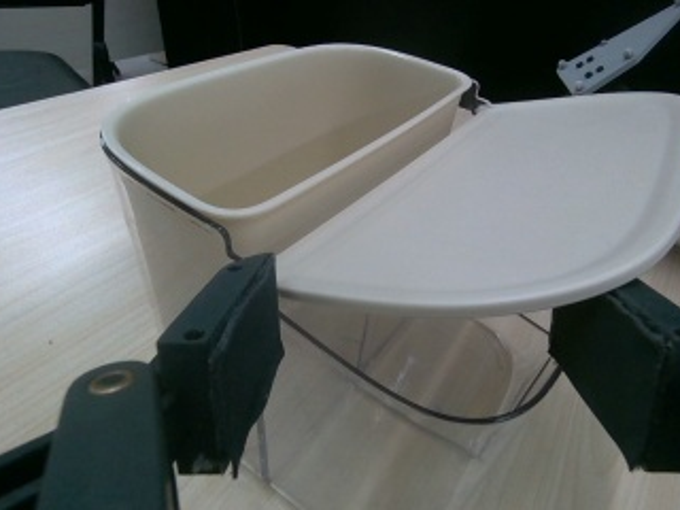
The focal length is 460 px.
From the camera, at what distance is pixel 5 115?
423mm

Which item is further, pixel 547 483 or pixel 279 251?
pixel 547 483

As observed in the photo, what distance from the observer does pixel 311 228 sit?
13.4 centimetres

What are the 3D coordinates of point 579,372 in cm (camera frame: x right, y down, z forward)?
(4.7, 2.3, 8.6)

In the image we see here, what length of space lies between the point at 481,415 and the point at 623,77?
8.89 inches

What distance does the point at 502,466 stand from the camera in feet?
0.698

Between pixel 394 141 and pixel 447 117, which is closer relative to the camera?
pixel 394 141

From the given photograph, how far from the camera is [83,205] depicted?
33.5 cm

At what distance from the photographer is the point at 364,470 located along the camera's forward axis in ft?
0.679

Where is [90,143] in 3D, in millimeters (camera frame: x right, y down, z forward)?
(-208, -93, 400)

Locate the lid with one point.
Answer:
(515, 200)

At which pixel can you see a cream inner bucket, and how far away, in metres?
(273,128), 0.212 metres

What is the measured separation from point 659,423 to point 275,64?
18.9cm

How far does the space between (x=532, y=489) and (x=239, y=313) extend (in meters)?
0.193

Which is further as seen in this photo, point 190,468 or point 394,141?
point 394,141

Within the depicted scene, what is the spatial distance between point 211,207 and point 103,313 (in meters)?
0.183

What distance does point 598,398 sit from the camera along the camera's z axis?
0.264 ft

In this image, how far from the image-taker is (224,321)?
0.074 m

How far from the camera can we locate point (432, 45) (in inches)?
37.67
